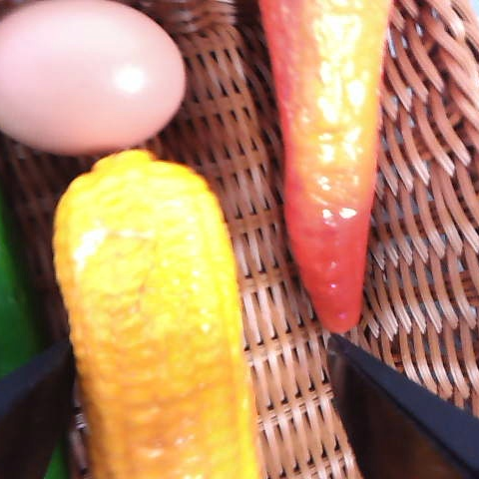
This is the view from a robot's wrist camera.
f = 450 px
Input: In pixel coordinates where y counts downward from the top row, which of the carrot or the corn has the smaller y value?
Output: The carrot.
Input: If the image were cropped to keep only x < width / 2, would the carrot be cut out?
Output: Yes.
Input: To line the carrot up vertically with the egg at <77, 75> in the picture, must the carrot slide to the right?
Output: No.
Input: Packing a shelf left to right in the order shown in the photo, does the egg at <77, 75> go in after or before the corn?
Output: Before.
Input: If the left and right halves of the photo were swapped, would the corn end up in the left half?
Output: No.
